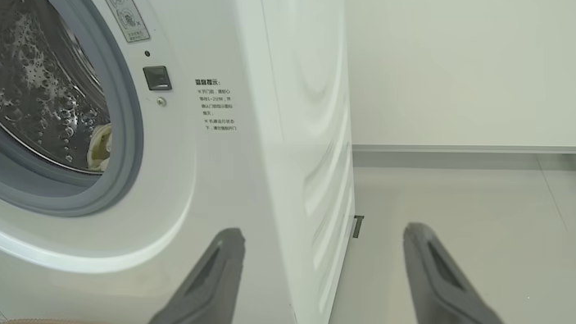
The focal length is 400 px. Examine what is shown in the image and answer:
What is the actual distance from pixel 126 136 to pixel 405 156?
0.81m

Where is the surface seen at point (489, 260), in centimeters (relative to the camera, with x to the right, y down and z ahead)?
(38.3, 18.6, 72.4)

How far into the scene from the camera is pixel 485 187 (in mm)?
913

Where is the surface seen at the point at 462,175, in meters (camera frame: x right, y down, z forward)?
(0.435, 0.032, 0.966)

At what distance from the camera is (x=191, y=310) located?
79 mm

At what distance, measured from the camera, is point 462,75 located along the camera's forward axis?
0.86 m

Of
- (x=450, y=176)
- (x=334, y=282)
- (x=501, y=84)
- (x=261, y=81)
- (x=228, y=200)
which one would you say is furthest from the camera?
(x=450, y=176)

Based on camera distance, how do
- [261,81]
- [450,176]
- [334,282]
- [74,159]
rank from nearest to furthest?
[261,81], [74,159], [334,282], [450,176]

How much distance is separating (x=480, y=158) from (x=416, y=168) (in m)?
0.17

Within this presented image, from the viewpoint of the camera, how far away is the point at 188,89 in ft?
1.15

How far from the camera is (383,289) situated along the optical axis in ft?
2.32

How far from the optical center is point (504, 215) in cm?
82.1

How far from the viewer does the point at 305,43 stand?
461 mm

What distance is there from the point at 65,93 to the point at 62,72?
0.103ft

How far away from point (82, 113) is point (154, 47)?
13.68 inches

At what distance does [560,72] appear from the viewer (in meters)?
0.82

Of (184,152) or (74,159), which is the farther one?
(74,159)

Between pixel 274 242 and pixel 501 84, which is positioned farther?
pixel 501 84

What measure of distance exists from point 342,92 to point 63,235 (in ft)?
1.49

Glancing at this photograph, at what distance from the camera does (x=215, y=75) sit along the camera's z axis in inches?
13.31

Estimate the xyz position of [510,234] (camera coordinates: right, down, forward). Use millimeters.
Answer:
(455, 146, 776)

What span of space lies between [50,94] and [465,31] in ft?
2.47

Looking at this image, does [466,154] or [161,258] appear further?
[466,154]
